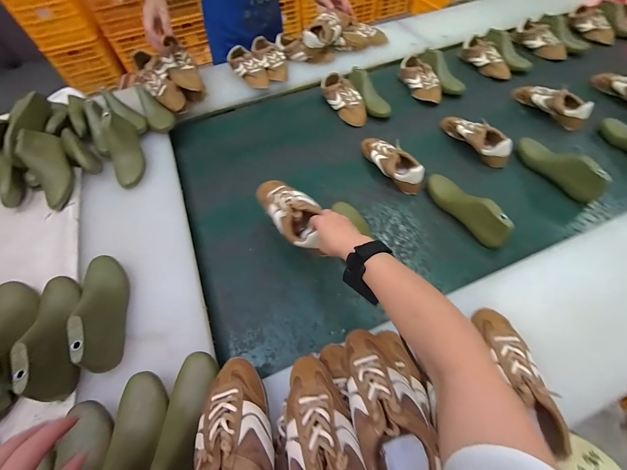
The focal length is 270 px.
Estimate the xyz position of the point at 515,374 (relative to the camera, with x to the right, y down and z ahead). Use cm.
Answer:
(29.9, 20.7, 40.3)

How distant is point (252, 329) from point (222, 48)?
1151mm

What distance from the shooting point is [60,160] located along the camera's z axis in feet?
2.305

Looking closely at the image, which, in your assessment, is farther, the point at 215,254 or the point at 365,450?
the point at 215,254

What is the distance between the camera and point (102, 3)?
1.947m

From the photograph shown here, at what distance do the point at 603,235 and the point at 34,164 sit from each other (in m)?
1.309

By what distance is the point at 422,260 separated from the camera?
0.620 m

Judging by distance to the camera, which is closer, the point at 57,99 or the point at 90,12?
the point at 57,99

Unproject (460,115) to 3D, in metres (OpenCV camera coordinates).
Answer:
(0.473, -0.385, 0.874)

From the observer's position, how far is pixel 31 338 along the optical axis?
44.2cm

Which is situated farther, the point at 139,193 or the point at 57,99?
the point at 57,99

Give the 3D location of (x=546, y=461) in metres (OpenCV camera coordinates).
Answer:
(0.172, 0.166, 0.200)

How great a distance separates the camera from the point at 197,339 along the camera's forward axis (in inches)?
20.28

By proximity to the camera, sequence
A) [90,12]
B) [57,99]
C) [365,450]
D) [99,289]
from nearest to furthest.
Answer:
[365,450], [99,289], [57,99], [90,12]

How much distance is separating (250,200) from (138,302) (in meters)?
0.337

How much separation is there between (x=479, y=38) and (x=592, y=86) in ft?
1.343

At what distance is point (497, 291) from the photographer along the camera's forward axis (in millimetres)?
518

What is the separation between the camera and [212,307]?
0.570m

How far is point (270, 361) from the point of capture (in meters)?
0.521

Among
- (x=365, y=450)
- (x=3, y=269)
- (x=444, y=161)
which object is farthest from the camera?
(x=444, y=161)

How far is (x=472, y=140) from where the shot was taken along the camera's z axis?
754mm

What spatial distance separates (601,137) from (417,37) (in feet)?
2.406

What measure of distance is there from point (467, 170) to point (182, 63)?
0.901 m
